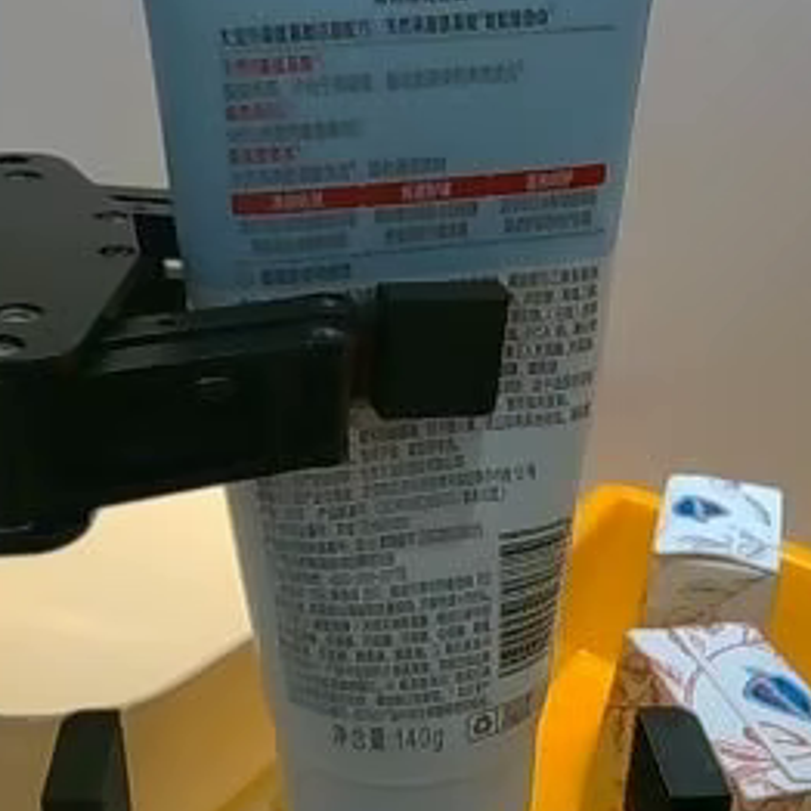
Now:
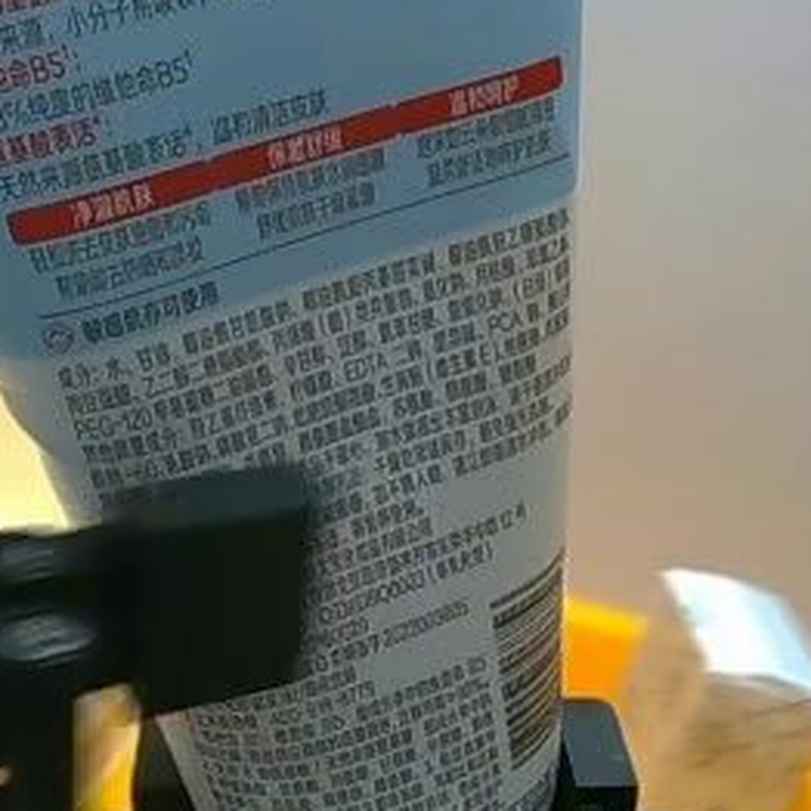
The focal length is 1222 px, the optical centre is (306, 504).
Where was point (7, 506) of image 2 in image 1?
hidden
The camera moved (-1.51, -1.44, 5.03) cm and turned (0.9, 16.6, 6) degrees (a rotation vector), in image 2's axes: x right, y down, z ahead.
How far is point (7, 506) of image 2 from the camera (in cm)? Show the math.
In image 1: hidden, so can't triangulate
Estimated depth ≈ 50.5 cm
